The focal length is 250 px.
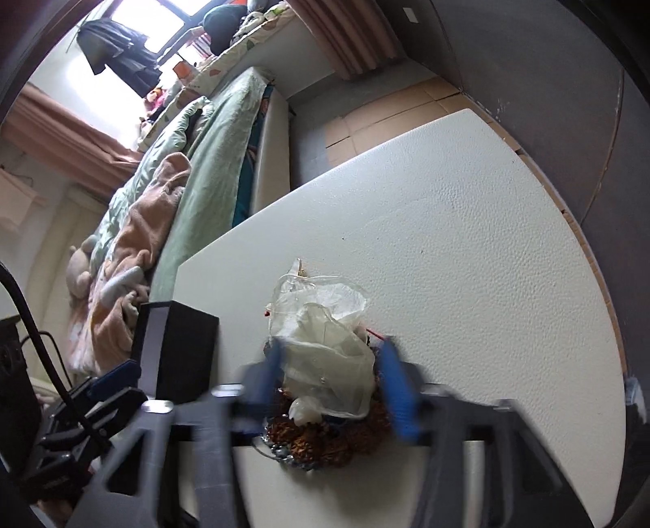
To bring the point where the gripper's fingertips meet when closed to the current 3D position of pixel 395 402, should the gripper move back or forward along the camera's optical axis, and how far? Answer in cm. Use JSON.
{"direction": "back", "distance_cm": 5.0}

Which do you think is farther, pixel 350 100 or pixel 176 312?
pixel 350 100

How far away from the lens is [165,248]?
421 mm

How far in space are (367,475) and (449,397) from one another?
0.093m

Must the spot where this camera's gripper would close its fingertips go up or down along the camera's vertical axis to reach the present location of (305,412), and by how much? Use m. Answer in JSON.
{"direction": "down", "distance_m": 0.032}

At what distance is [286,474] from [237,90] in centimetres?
120.4

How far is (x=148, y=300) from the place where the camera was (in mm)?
383

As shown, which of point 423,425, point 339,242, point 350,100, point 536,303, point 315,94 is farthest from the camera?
point 315,94

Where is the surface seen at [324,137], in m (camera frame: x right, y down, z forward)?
(-0.020, -0.674, 1.058)

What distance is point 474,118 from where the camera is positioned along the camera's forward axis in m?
0.161

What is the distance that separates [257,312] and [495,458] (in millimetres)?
204

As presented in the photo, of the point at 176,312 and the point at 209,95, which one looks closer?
the point at 176,312

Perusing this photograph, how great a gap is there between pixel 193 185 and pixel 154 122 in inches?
66.23

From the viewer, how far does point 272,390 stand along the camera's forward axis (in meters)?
0.083

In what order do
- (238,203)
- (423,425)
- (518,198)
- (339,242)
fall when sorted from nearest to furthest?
(423,425), (518,198), (339,242), (238,203)

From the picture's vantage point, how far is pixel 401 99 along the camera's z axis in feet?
2.948

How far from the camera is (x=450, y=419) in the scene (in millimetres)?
61

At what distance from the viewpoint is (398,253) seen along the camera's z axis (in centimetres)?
16.4

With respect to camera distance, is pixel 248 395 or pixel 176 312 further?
pixel 176 312

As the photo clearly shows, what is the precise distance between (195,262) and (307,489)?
12.09 inches

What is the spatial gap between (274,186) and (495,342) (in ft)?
2.493

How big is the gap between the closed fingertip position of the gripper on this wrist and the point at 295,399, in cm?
3.4

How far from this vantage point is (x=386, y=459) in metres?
0.117

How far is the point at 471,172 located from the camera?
0.150 m

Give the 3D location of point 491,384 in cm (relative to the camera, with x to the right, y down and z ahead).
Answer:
(8.6, 5.6, 10.4)

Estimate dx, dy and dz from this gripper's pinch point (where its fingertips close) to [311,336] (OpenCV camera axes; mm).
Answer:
(-9, -10, -17)

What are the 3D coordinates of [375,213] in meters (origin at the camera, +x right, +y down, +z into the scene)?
(0.036, -0.050, 0.186)
